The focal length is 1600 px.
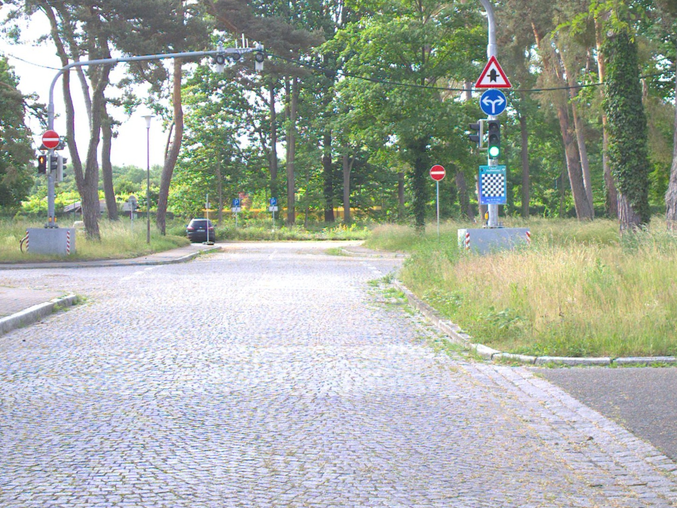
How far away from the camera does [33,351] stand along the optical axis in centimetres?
1818

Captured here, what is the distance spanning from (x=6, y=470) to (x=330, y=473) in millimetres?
1892

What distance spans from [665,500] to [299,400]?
443cm

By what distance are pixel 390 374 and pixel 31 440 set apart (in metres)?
4.99

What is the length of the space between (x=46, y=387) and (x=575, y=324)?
19.9 feet

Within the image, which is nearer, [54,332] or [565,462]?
[565,462]

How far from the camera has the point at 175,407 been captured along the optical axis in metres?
12.3

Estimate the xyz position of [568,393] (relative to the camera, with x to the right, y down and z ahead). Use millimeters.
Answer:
(1990, 1197, 13922)

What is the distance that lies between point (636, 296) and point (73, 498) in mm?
13210

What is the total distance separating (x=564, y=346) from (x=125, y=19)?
1615 inches

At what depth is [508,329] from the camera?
19.0 meters

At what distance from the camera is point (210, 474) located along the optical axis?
9106mm

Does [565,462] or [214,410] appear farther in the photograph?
[214,410]

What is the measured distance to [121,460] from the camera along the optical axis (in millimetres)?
9764

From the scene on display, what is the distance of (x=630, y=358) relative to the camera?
16.5 m

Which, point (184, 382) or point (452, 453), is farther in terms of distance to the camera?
point (184, 382)

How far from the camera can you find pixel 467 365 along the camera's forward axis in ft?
54.8

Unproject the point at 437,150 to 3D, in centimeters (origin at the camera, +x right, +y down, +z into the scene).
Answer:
(412, -427, 6650)

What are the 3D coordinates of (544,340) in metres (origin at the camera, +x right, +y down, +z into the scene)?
(2.30, 0.96, 17.94)

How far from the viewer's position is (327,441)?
1056 cm

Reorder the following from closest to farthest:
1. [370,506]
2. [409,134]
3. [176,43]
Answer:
[370,506], [176,43], [409,134]

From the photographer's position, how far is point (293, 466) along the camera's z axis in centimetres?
950

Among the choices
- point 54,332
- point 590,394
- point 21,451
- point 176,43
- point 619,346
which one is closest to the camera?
point 21,451
